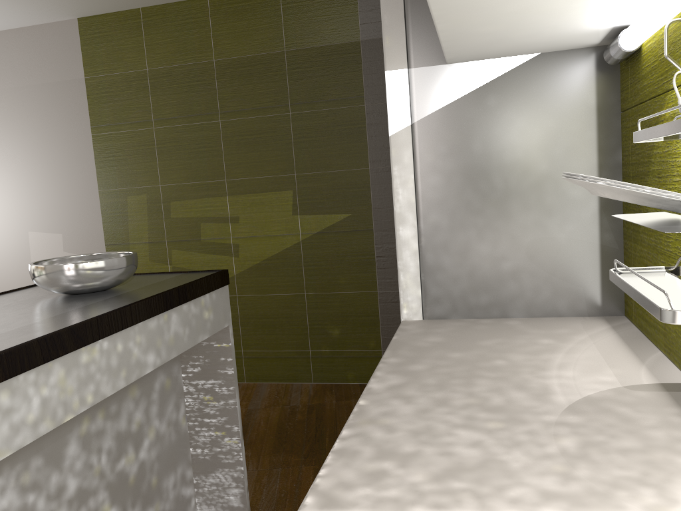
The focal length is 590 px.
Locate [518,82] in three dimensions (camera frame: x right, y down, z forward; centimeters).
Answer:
(36, -35, 121)

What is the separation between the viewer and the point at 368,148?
3936mm

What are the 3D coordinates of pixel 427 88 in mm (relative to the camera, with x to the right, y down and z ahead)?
(185, -353, 1251)

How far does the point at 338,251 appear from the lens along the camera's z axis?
4.08 m

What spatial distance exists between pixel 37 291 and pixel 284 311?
2.40 m

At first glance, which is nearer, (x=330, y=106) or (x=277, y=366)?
(x=330, y=106)

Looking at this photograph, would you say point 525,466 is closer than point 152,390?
Yes

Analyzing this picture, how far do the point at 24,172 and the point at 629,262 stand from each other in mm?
4609

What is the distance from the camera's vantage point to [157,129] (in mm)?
4272

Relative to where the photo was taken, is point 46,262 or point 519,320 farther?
point 46,262

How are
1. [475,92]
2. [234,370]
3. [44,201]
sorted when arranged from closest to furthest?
1. [475,92]
2. [234,370]
3. [44,201]

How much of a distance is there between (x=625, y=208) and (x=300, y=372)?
3341 millimetres

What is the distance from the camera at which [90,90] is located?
436cm

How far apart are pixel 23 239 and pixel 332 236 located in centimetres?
252

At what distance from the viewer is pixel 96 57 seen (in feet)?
14.1

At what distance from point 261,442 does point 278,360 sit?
1009 millimetres

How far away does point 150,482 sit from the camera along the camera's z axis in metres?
1.92

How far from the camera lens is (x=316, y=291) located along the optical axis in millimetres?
4153

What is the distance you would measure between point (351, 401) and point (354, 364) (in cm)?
37

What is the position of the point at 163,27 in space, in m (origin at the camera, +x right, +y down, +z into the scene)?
(-1.25, -1.61, 4.16)

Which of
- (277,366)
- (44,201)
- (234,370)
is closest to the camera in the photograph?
(234,370)

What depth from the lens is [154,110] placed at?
14.0 ft

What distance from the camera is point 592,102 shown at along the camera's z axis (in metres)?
1.18
